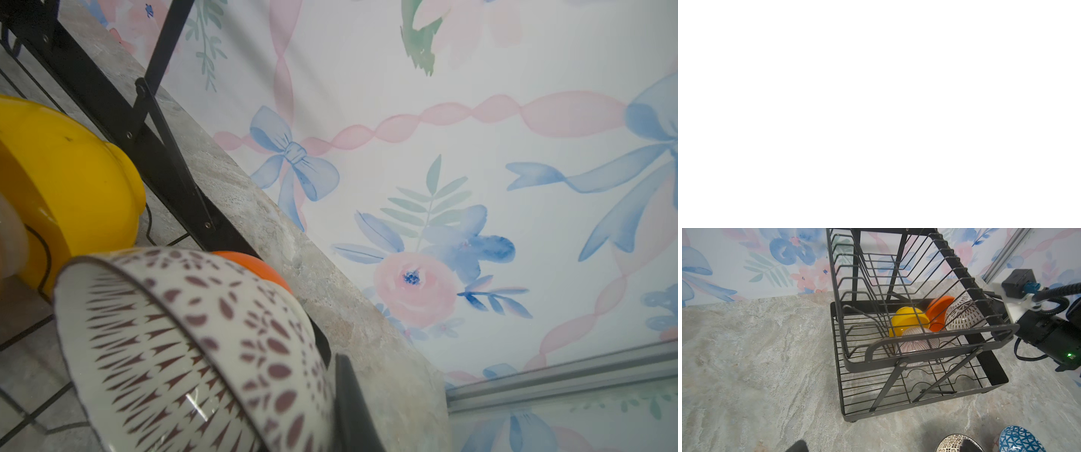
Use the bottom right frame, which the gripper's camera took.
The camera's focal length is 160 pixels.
If we only count the gripper's forward direction, how far is the orange bowl seen at (939, 308) from the fingertips?
Roughly 40.1 cm ahead of the tips.

Left of the end effector or right of it, where's the orange bowl seen at (939, 308)?
Easy: right.

